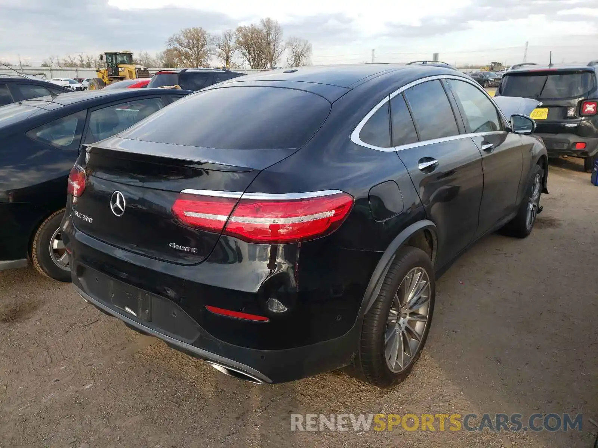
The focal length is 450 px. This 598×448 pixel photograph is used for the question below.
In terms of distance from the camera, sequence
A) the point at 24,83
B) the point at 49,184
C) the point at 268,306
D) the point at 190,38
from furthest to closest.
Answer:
the point at 190,38 > the point at 24,83 > the point at 49,184 > the point at 268,306

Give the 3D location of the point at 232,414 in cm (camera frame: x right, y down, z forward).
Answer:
(-34, 99, 234)

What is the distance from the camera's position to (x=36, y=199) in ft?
11.2

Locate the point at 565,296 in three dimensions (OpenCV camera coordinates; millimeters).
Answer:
(2075, 564, 3514)

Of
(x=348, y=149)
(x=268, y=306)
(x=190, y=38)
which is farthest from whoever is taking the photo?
(x=190, y=38)

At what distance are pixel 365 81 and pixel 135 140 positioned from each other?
1321mm

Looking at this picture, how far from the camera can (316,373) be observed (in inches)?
81.7

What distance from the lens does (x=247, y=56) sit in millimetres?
64562

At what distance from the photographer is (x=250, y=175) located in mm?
1863

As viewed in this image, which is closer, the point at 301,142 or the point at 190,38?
the point at 301,142

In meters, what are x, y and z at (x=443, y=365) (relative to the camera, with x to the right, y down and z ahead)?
(0.87, 0.85, 2.72)

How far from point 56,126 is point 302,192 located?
2.84 meters

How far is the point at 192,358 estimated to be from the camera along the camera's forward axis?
2789 mm

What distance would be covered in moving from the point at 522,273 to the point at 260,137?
9.50 feet

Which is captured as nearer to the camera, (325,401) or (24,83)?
(325,401)

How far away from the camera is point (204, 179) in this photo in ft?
6.23

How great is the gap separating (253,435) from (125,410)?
712 millimetres

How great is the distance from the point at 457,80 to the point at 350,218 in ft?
6.52

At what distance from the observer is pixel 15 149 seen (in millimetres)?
3410

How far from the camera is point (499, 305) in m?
3.39

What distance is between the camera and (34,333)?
3102 mm

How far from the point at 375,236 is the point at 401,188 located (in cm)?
38

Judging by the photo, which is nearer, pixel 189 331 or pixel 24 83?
pixel 189 331
